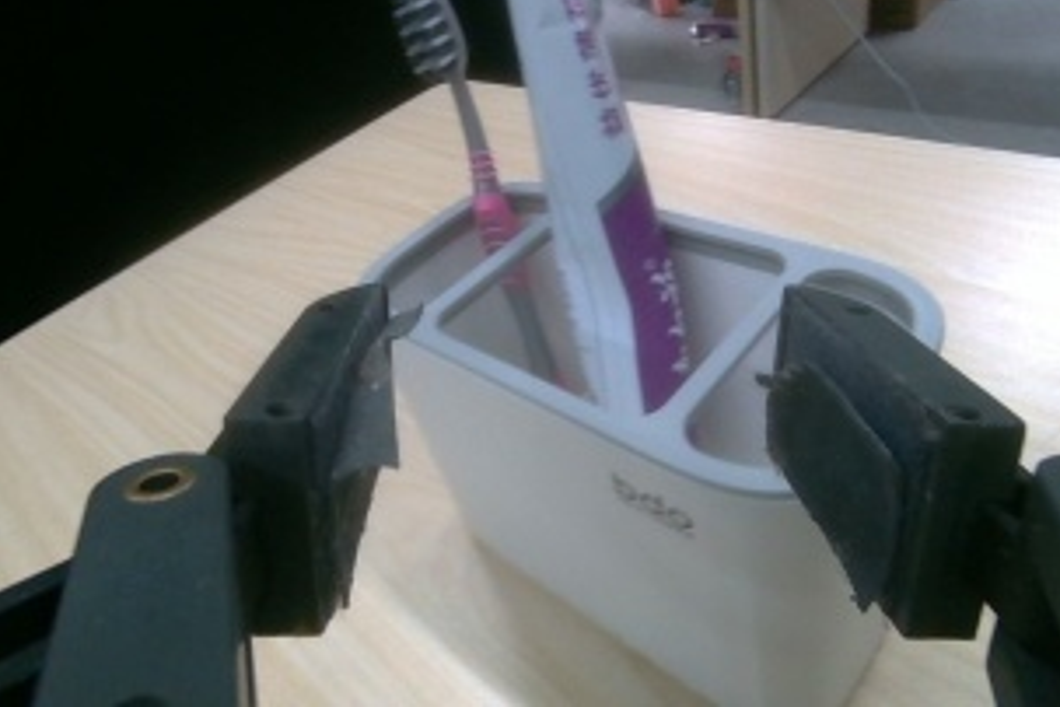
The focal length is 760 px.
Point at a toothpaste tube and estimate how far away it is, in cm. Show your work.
Position in the image: (613, 260)
Endpoints: (545, 169), (634, 150)
Apparent size = sqrt((634 - 545)^2 + (169 - 150)^2) = 91 px
Actual size: about 2.4 cm
Depth = focal length * actual size / apparent size = 760 * 2.4 / 91 = 20.0 cm
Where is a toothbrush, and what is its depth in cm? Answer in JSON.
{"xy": [435, 43], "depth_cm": 22.2}
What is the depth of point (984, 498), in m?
0.069
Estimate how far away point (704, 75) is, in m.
2.043
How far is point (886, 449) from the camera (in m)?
0.076
